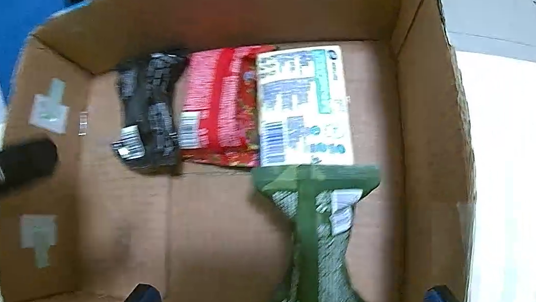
**Question:** Which side of the frame should the arm head for if it wants to avoid the cardboard box at (x=425, y=136): right or left?
**Answer:** Left.

**Question:** Would someone who claims the cardboard box at (x=425, y=136) lies right of the image centre be mistaken?
**Answer:** No.

